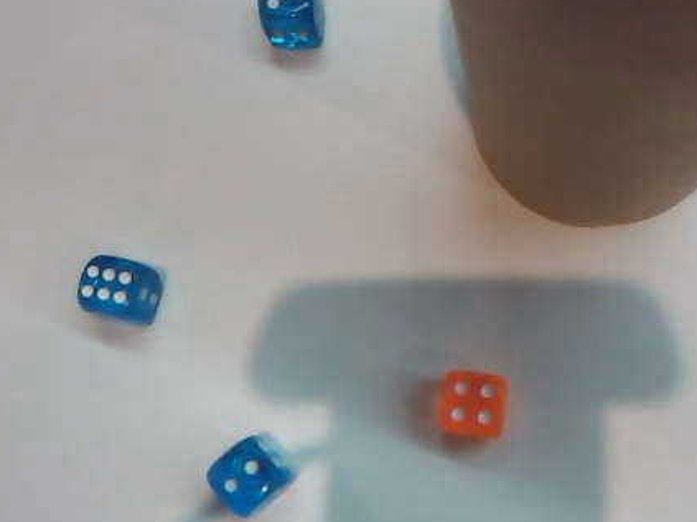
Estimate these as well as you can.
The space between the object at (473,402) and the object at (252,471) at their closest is 0.03 m.
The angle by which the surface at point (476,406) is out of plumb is 86 degrees.
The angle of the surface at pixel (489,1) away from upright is 8 degrees.
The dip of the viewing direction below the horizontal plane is 72 degrees.
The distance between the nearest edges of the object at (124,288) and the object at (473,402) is 0.06 m.
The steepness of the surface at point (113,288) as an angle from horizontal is 5 degrees.
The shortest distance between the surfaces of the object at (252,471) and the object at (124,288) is 0.03 m.
